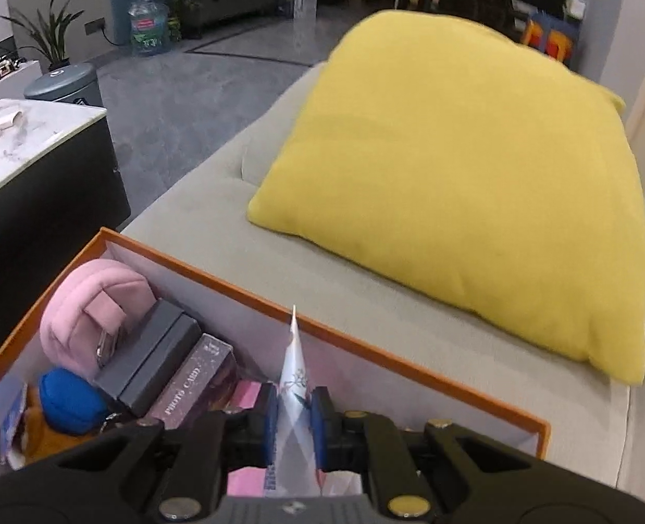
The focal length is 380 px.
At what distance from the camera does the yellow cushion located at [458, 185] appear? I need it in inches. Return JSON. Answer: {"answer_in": 12.9}
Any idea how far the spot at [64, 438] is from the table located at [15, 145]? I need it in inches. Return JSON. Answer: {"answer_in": 28.5}
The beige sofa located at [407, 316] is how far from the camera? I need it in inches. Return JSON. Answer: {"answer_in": 13.6}
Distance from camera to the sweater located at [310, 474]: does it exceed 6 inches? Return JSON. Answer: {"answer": null}
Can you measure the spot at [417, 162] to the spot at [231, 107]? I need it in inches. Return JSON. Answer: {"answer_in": 63.9}
